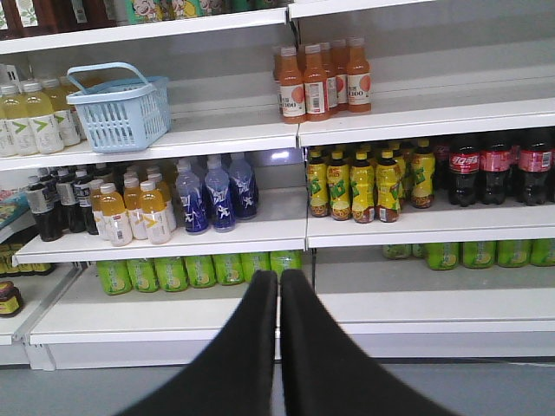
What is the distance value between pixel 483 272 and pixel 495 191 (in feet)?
0.981

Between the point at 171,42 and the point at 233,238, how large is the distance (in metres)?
0.664

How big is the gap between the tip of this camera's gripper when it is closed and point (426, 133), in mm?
886

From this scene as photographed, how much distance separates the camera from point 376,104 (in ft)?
3.754

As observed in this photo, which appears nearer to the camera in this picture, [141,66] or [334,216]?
[334,216]

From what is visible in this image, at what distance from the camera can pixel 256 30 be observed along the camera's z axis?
1.324 meters

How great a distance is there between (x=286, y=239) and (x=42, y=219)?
2.613ft

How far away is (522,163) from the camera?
3.900ft

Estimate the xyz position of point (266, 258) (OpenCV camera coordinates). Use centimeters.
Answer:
(-2.8, 18.0, 122.3)

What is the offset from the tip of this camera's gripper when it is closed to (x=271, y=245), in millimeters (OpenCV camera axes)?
(-12, 97, 970)

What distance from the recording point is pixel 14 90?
1.142 metres

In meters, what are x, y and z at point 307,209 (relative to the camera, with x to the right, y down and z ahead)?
(0.086, 0.039, 1.204)

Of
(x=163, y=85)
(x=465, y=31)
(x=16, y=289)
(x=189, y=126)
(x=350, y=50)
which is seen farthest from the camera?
(x=16, y=289)

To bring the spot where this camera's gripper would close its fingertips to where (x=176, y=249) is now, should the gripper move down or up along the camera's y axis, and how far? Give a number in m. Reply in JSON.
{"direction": "down", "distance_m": 0.110}

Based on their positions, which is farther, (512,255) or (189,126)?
(512,255)

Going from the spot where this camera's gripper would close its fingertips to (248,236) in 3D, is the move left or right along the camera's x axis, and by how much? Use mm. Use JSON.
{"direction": "left", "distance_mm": 73}

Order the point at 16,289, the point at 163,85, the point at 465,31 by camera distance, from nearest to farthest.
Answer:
the point at 163,85, the point at 465,31, the point at 16,289

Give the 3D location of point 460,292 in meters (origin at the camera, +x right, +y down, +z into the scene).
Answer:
(0.551, 0.292, 1.304)

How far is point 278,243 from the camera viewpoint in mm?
1087

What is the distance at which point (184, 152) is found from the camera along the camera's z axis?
101.2cm

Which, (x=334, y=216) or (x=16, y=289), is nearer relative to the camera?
(x=334, y=216)

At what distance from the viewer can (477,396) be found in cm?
115.5

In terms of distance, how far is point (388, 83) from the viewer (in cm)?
121.5

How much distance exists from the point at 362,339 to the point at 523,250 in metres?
0.602

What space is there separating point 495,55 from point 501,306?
0.734 meters

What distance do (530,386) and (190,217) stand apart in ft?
3.336

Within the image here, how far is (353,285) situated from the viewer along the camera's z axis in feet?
4.122
